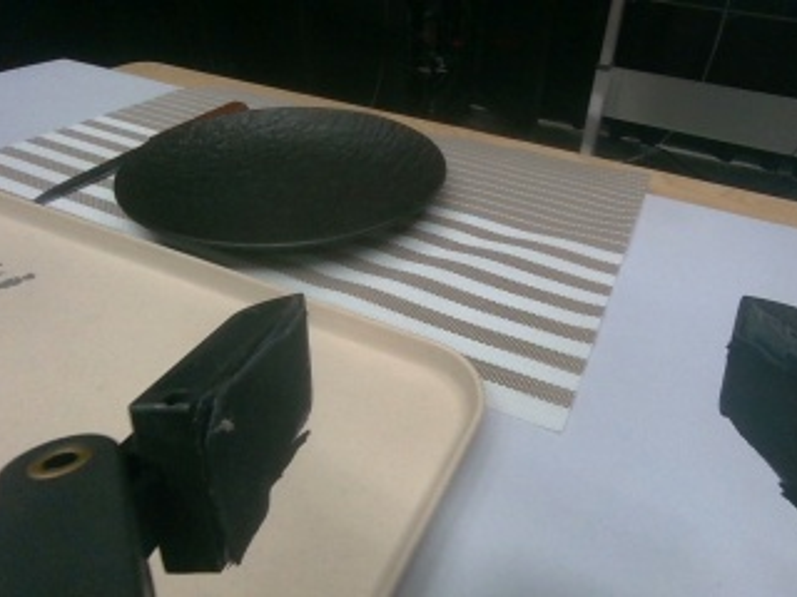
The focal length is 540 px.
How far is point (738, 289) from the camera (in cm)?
31.7
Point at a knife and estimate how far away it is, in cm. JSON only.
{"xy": [98, 172], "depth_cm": 37.6}
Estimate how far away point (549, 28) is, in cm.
155.5
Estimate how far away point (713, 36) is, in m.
1.628
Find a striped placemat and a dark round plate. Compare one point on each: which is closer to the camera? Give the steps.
Striped placemat: at (491, 279), depth ≈ 30.8 cm
Dark round plate: at (282, 177), depth ≈ 37.3 cm
Comparison: 30.8 < 37.3
Closer to the camera: striped placemat
